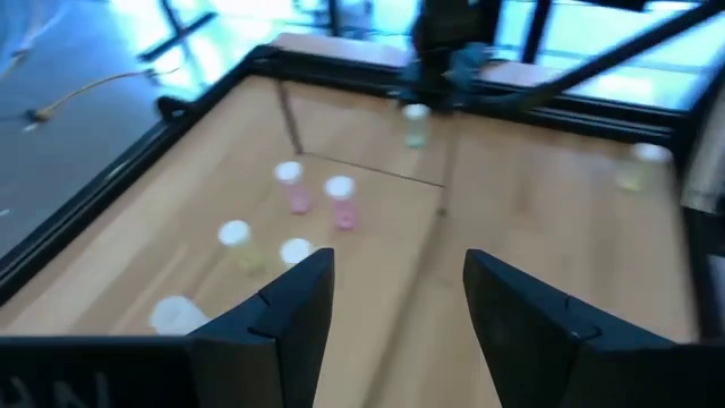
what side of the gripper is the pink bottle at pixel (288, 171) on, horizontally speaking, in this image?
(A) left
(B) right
A
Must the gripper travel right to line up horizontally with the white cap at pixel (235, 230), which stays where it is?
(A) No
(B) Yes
A
